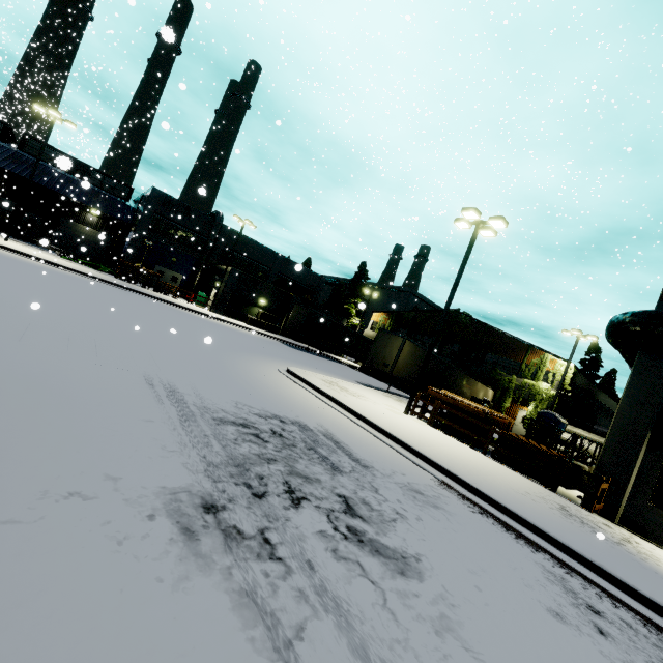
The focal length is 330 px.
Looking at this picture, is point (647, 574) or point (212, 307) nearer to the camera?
point (647, 574)

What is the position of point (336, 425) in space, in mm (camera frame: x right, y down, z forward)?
(141, 2839, 10039)

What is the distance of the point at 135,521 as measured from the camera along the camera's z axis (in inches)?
132

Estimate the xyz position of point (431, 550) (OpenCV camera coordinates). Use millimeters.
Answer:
(1509, 3307, 5004)

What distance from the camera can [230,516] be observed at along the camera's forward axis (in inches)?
157

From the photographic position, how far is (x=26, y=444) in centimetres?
385

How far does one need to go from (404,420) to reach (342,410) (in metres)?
3.45

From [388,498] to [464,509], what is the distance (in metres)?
2.20

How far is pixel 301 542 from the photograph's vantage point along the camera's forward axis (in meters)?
4.02

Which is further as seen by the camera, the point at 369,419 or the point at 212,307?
the point at 212,307

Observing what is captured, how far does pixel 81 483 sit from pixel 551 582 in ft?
23.2

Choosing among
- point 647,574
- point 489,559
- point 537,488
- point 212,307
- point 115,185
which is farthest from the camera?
point 115,185

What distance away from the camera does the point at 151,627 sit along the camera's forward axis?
2.44 meters

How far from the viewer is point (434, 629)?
3463mm

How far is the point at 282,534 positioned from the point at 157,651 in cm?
186

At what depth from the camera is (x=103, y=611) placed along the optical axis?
242cm

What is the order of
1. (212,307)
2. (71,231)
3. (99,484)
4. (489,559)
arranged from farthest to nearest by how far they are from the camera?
(71,231)
(212,307)
(489,559)
(99,484)

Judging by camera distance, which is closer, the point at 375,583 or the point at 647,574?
the point at 375,583

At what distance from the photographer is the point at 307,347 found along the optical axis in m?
35.2

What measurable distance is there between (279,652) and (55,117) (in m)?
34.1

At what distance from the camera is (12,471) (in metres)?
3.38

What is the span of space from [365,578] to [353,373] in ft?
85.9

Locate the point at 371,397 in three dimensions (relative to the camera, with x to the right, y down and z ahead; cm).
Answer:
(205, 338, 1702)
